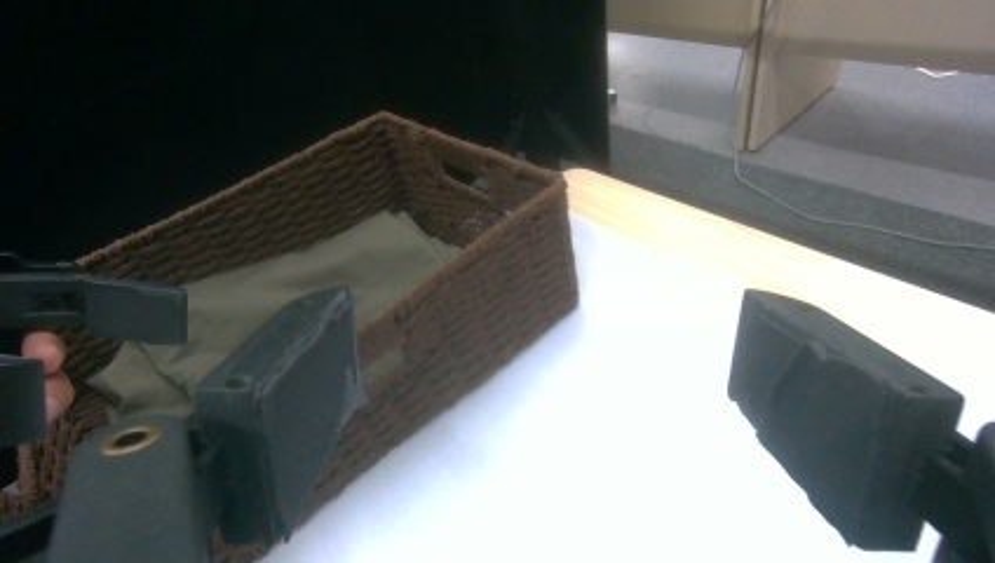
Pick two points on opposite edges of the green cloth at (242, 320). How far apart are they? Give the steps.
Actual span ≈ 29.4 cm
Edge pixels: (102, 392), (420, 231)
Span in the image = sqrt((420 - 102)^2 + (392 - 231)^2) = 356 px
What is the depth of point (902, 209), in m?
1.369
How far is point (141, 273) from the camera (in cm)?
43.8
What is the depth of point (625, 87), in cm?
223.7
